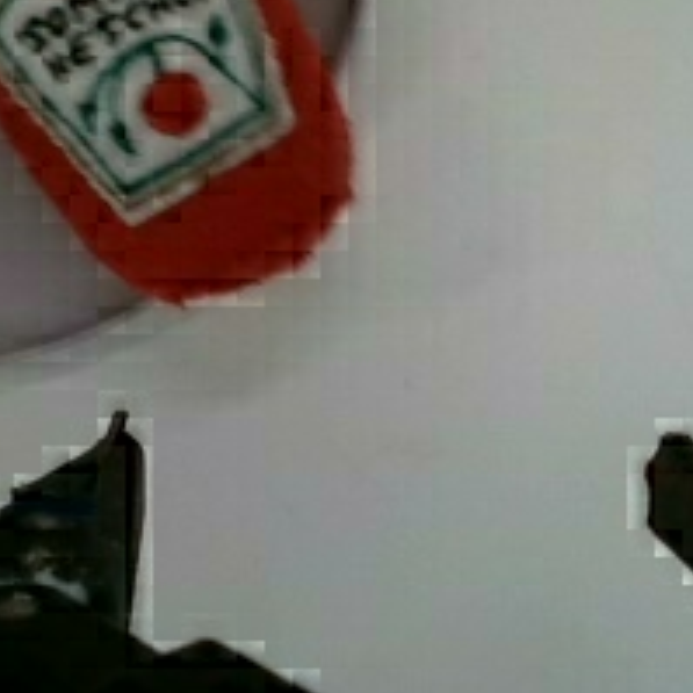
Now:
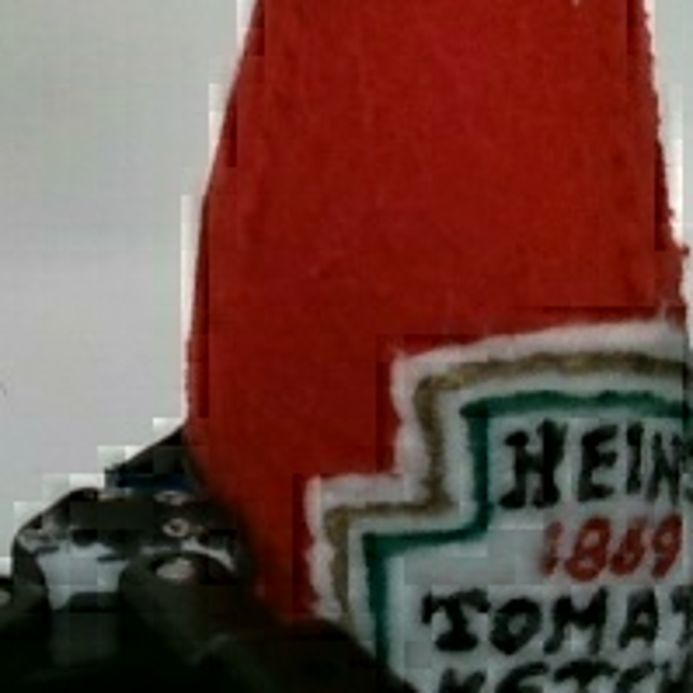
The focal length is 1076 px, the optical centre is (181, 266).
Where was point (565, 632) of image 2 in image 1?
moved
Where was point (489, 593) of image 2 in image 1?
moved
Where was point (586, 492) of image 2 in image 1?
moved
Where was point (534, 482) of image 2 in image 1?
moved
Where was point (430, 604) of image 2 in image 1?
moved
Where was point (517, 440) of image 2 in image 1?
moved
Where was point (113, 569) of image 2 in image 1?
on the gripper
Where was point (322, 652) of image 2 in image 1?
on the gripper
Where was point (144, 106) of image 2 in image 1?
out of view
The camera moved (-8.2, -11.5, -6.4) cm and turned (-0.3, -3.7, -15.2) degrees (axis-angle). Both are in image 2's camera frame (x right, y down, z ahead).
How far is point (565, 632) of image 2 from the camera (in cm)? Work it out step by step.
In image 1: it moved, so can't triangulate
Depth ≈ 12.0 cm
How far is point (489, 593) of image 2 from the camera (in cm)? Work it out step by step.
In image 1: it moved, so can't triangulate
Depth ≈ 12.0 cm
